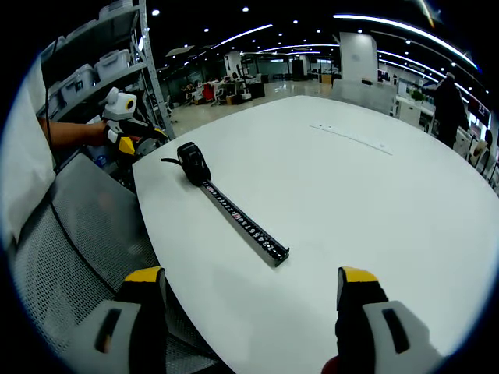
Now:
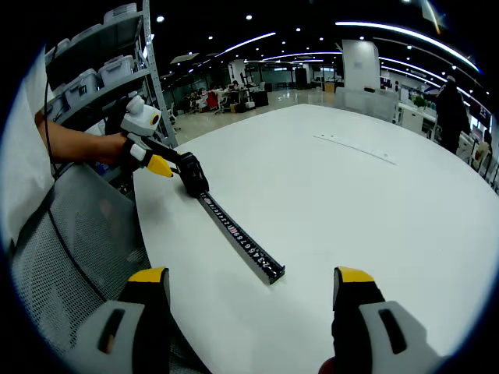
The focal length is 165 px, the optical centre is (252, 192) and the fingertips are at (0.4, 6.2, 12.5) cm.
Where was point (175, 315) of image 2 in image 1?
[181, 303]
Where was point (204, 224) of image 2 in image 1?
[208, 211]
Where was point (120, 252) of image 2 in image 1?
[123, 243]
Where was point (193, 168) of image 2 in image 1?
[195, 157]
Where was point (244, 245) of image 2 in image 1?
[249, 230]
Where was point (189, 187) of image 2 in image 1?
[190, 176]
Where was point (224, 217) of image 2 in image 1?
[228, 204]
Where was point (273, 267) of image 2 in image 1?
[278, 250]
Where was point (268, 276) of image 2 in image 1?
[273, 258]
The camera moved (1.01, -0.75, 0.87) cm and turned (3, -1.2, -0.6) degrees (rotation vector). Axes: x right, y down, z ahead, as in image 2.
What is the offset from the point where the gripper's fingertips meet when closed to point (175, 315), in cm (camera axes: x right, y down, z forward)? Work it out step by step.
Match in image 1: (181, 303)
Lens distortion: too large to triangulate
Depth ≈ 15.2 cm
Right of the camera ≈ -10.1 cm
Down from the camera ≈ 16.1 cm
From the fingertips = (right, down, depth) − fingertips = (-10.1, 16.1, 15.2) − (0.4, 6.2, 12.5) = (-10.5, 9.9, 2.7) cm
Between the fingers? no
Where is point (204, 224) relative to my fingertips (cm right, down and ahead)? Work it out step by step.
Match in image 1: (208, 211)
Lens distortion: small
Without the rotation = (208, 211) rotated by (-3, 1.2, 0.6) degrees = (211, 219)
Shift in x = 211 − 204 = 7 px, too small to triangulate
Depth ≈ 28.0 cm
Right of the camera ≈ -8.5 cm
Down from the camera ≈ 5.6 cm
From the fingertips = (right, down, depth) − fingertips = (-8.5, 5.6, 28.0) − (0.4, 6.2, 12.5) = (-8.9, -0.6, 15.5) cm
Between the fingers? no
